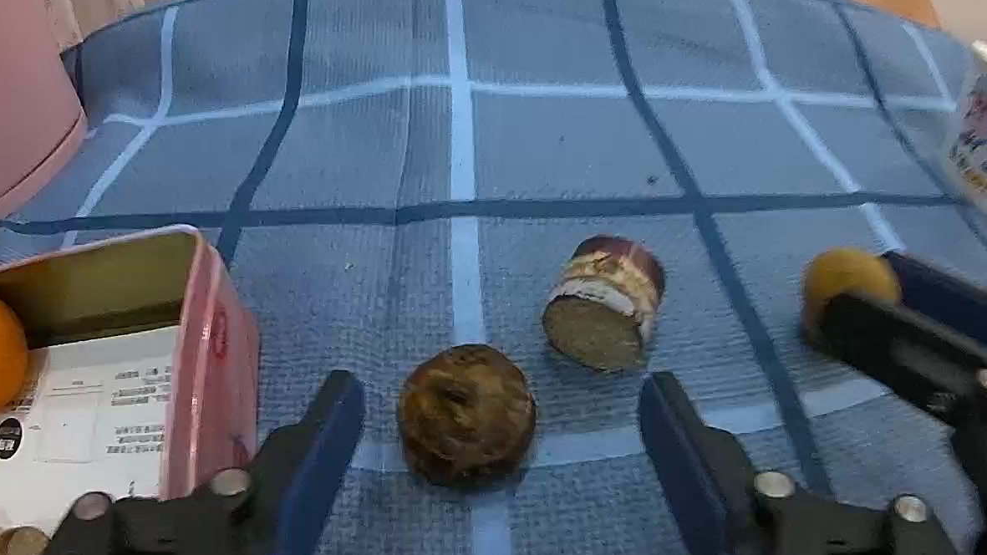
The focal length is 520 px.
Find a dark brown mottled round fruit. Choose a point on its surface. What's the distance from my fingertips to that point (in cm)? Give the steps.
Where the fingertips would meet: at (496, 380), depth ≈ 13.1 cm
Dark brown mottled round fruit: at (466, 404), depth ≈ 12.9 cm
Ahead = object depth - fingertip depth = 12.9 - 13.1 = -0.2 cm
Right of the fingertips ≈ -0.8 cm
Down from the fingertips ≈ 0.6 cm
Straight-line distance = √(ahead² + right² + down²) = √((-0.2)² + (-0.8)² + 0.6²) = 1.0 cm
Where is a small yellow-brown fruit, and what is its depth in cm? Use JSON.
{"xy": [842, 268], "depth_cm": 10.9}
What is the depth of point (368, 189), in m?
0.225
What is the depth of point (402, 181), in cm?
22.8
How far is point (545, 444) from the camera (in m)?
0.144
